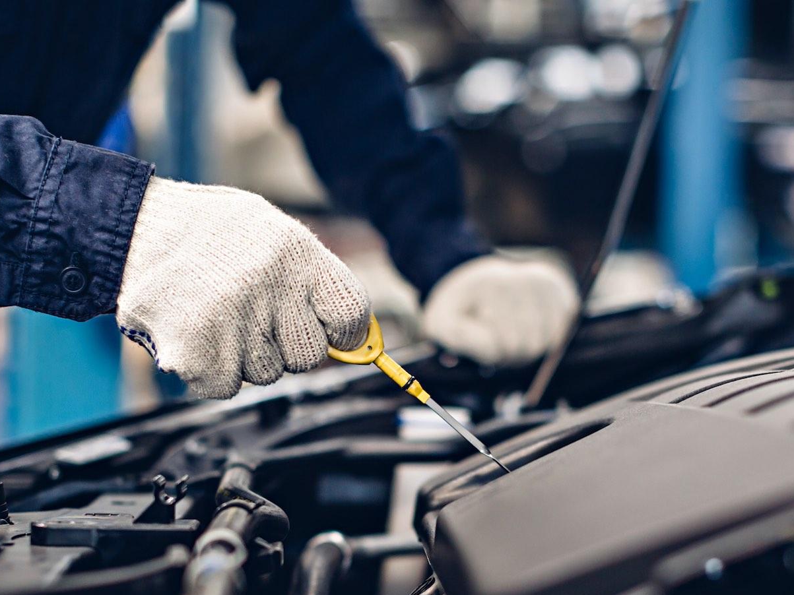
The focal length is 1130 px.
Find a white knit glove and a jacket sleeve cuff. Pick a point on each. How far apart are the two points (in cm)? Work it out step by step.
White knit glove: pixel (233, 290), depth ≈ 53.0 cm
Jacket sleeve cuff: pixel (80, 231), depth ≈ 53.1 cm
Difference across the image ≈ 7.7 cm
Depth difference = 53.1 - 53.0 = 0.1 cm
Total distance = sqrt(difference across the image^2 + depth difference^2) = sqrt(7.7^2 + 0.1^2) = 7.7 cm
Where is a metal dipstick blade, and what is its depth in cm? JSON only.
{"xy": [464, 433], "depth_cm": 58.4}
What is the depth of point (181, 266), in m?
0.53
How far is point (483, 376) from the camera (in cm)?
73.0
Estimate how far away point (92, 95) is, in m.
0.73
